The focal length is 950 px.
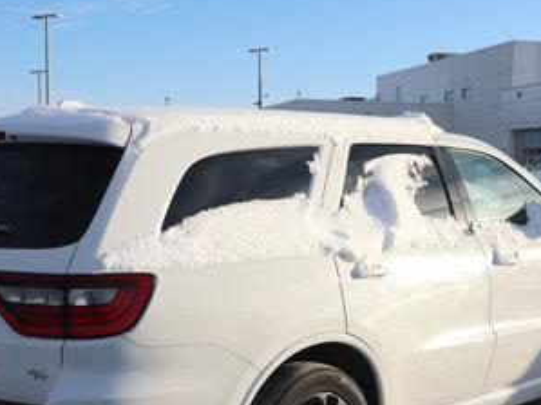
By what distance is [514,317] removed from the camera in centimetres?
494

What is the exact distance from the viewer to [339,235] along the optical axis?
407 cm

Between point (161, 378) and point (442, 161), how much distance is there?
2.16 m

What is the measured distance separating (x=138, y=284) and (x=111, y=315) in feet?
0.47

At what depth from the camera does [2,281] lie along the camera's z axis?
338cm

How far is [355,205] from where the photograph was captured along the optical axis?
428cm

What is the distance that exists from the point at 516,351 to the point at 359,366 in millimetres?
1209

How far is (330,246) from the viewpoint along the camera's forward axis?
3975 millimetres

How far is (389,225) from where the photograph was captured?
14.3 ft

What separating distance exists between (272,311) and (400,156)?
1.32m

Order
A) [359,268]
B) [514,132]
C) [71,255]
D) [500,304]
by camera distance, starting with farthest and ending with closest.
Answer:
[514,132] > [500,304] > [359,268] > [71,255]

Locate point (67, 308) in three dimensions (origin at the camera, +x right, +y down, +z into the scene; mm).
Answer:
(-699, 365, 3254)

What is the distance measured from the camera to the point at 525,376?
16.7 feet

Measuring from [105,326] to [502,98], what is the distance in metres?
73.6

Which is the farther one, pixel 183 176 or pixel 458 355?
pixel 458 355

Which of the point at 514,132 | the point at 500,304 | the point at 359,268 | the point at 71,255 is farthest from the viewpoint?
the point at 514,132

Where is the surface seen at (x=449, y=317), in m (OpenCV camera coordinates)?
(0.85, 0.54, 4.49)

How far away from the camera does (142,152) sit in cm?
357

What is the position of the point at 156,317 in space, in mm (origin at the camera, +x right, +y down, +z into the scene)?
(-400, 403, 3316)

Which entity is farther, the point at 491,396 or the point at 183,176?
the point at 491,396

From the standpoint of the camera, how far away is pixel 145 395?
129 inches

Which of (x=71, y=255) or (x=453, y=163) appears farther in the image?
(x=453, y=163)

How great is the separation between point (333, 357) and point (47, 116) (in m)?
1.56
